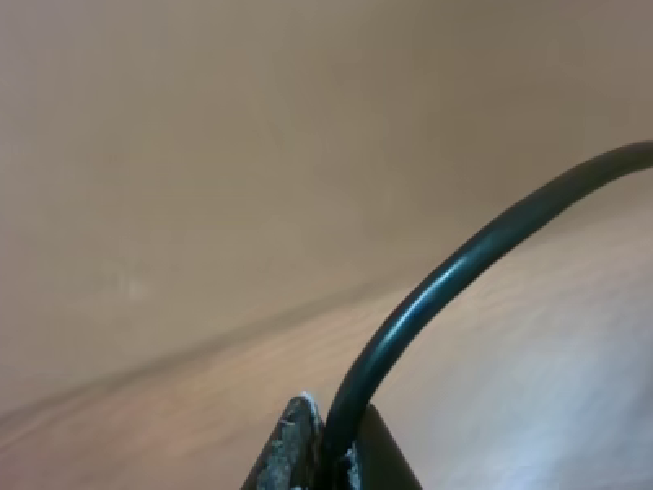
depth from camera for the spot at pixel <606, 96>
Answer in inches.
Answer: The camera is 10.6 in from the spot at pixel <606, 96>.
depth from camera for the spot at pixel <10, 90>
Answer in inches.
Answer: The camera is 8.6 in from the spot at pixel <10, 90>.
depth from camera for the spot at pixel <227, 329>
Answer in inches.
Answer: The camera is 17.5 in from the spot at pixel <227, 329>.
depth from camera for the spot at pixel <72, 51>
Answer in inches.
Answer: The camera is 8.2 in from the spot at pixel <72, 51>.
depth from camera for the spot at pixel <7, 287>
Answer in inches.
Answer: The camera is 13.5 in from the spot at pixel <7, 287>.
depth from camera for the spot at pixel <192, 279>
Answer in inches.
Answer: The camera is 14.5 in from the spot at pixel <192, 279>.
